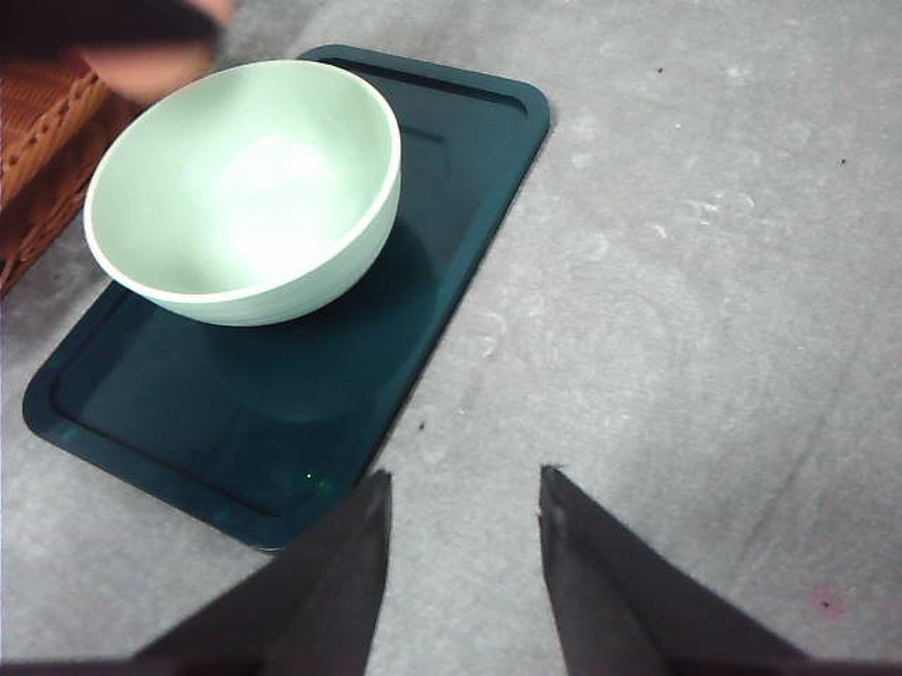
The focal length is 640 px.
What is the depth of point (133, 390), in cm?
28.8
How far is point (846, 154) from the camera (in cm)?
31.1
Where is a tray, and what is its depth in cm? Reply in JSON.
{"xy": [248, 428], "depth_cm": 27.2}
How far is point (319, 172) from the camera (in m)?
0.314
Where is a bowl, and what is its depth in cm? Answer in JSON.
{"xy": [243, 203], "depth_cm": 31.4}
